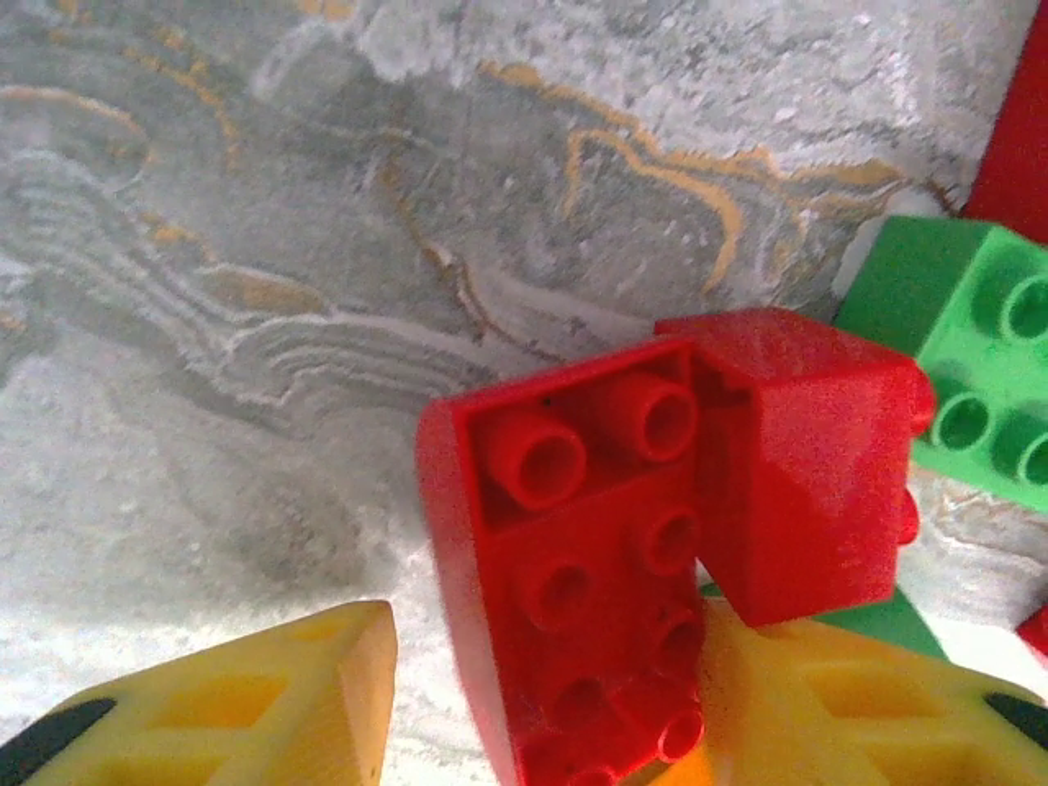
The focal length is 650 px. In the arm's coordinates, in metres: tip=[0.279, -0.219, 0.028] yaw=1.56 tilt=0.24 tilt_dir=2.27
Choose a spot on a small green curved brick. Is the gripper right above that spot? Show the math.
Small green curved brick: pixel (952, 290)
Going straight down, the gripper lands at: (541, 635)
Error right in the image ≈ 0.051 m
Error up in the image ≈ 0.050 m
Image right, in the arm's axes = (cos(yaw), sin(yaw)) = (cos(1.56), sin(1.56)) = (0.011, 1.000)
Image up, in the arm's axes = (-sin(yaw), cos(yaw)) = (-1.000, 0.011)
Move = error right × image right + error up × image up = 0.051 × (0.011, 1.000) + 0.050 × (-1.000, 0.011) = (-0.049, 0.052) m
Goal = tip + move = (0.279, -0.219) + (-0.049, 0.052) = (0.230, -0.167) m
Distance to move = √((-0.049)² + 0.052²) = 0.071 m
Lined up (within 0.02 m)? 0.071 ≥ 0.02, so no
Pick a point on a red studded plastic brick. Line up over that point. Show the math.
Red studded plastic brick: pixel (813, 410)
Going straight down, the gripper lands at: (541, 635)
Error right in the image ≈ 0.025 m
Error up in the image ≈ 0.039 m
Image right, in the arm's axes = (cos(yaw), sin(yaw)) = (cos(1.56), sin(1.56)) = (0.011, 1.000)
Image up, in the arm's axes = (-sin(yaw), cos(yaw)) = (-1.000, 0.011)
Move = error right × image right + error up × image up = 0.025 × (0.011, 1.000) + 0.039 × (-1.000, 0.011) = (-0.039, 0.025) m
Goal = tip + move = (0.279, -0.219) + (-0.039, 0.025) = (0.240, -0.194) m
Distance to move = √((-0.039)² + 0.025²) = 0.046 m
Lined up before moving (within 0.02 m)? 0.046 ≥ 0.02, so no
